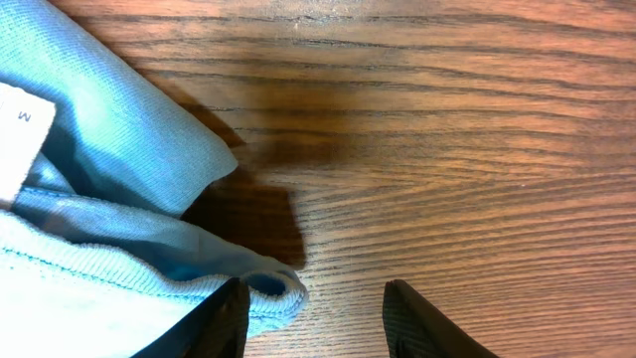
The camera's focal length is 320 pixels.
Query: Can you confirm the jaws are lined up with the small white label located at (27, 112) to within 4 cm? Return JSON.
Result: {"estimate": false}
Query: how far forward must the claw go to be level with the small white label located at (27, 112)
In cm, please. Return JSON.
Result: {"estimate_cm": 1.1}
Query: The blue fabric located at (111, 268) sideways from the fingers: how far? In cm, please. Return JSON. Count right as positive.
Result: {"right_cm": -5.7}
